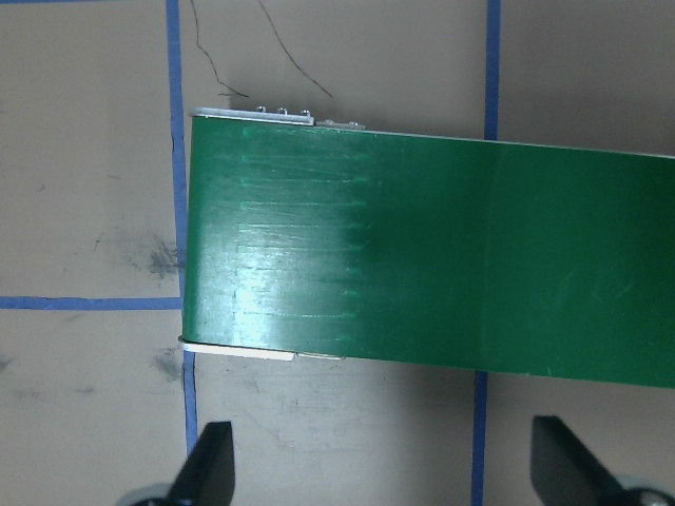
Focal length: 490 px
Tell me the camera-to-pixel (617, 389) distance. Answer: 15.7 inches.
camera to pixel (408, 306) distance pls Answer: 12.8 inches.
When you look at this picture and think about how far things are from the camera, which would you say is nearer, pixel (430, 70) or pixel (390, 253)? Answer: Pixel (390, 253).
